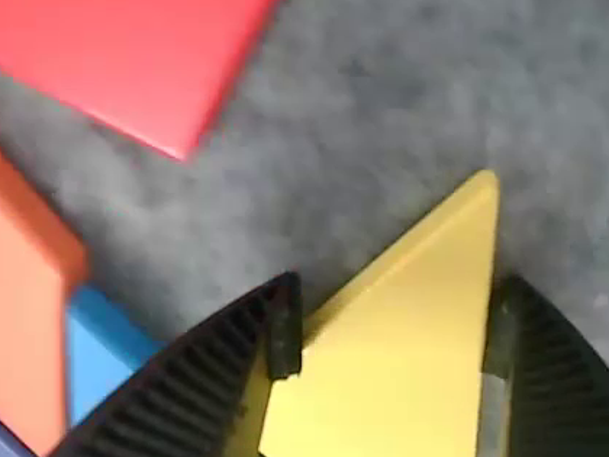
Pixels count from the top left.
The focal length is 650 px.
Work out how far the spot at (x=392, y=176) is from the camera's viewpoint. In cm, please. Roughly 10.9 cm.
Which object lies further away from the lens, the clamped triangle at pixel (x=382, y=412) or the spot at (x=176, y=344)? The clamped triangle at pixel (x=382, y=412).
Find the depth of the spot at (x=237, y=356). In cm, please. Roughly 10.3 cm.
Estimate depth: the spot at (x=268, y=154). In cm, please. Roughly 11.0 cm.
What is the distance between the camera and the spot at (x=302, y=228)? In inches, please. Roughly 4.5 in.
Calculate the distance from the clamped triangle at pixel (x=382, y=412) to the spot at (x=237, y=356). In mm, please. Roughly 35 mm.
